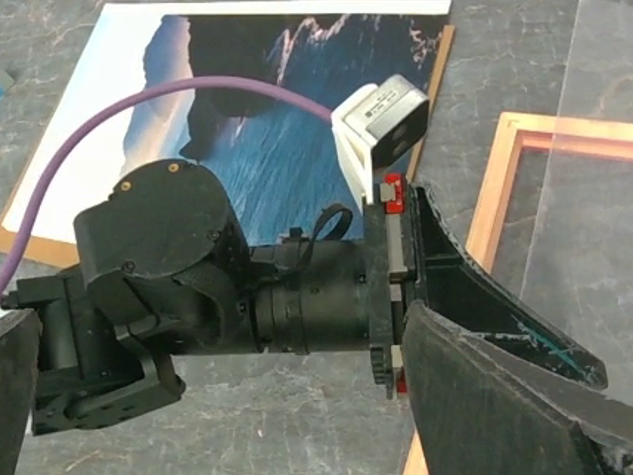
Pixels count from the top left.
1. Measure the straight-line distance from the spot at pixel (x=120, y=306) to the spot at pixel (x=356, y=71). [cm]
Approximately 39.8 cm.
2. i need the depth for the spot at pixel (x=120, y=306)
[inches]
Approximately 10.5 in.
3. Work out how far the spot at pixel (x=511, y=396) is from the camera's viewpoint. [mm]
Approximately 96 mm.
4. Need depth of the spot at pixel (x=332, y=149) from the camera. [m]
Approximately 0.573 m.
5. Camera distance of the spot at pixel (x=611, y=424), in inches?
Approximately 3.4 in.
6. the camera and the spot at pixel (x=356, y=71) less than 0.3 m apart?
No.
